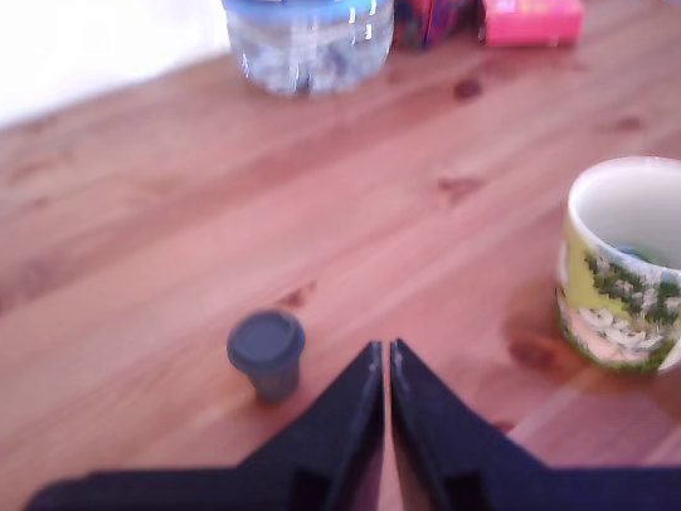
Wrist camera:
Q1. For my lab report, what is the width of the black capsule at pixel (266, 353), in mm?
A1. Close to 33 mm.

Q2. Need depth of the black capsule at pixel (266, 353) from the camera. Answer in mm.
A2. Close to 257 mm.

